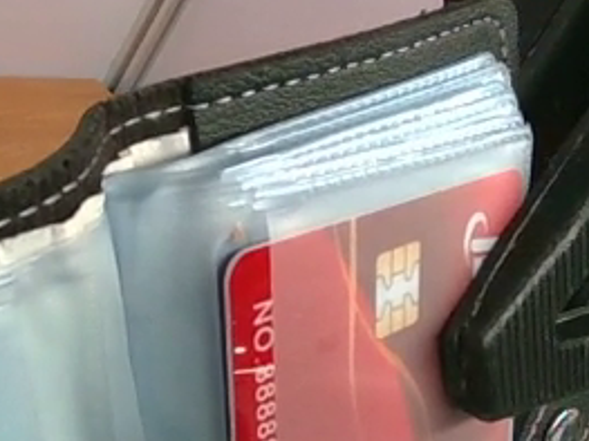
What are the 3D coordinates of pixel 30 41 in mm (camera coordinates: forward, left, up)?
(846, 255, 172)

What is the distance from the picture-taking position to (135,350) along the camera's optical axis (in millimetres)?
87

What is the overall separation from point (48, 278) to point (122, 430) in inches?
0.73

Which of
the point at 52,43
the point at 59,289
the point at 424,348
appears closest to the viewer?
the point at 59,289

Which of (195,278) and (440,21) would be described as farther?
(440,21)

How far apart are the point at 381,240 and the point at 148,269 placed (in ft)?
0.093

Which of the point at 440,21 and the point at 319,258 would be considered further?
the point at 440,21

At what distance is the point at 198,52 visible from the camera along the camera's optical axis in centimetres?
94.6

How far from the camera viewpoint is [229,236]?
8.4 centimetres

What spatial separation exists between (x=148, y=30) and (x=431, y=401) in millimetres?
890

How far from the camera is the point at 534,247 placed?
0.387 ft

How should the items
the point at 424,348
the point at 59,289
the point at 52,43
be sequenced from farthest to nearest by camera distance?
1. the point at 52,43
2. the point at 424,348
3. the point at 59,289

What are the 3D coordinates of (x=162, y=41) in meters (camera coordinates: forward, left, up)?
(0.964, 0.145, 0.195)

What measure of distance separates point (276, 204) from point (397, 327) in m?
0.027

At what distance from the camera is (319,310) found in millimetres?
93

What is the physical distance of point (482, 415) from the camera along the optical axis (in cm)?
11.7

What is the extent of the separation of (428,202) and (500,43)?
31 mm

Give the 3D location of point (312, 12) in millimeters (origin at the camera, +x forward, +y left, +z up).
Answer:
(880, -18, 206)

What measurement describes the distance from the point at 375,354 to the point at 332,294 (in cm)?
1.2

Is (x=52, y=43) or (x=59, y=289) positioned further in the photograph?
(x=52, y=43)

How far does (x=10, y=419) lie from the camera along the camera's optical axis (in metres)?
0.077

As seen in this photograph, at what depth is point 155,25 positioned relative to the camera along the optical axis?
951 millimetres

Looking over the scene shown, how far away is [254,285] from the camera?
85mm
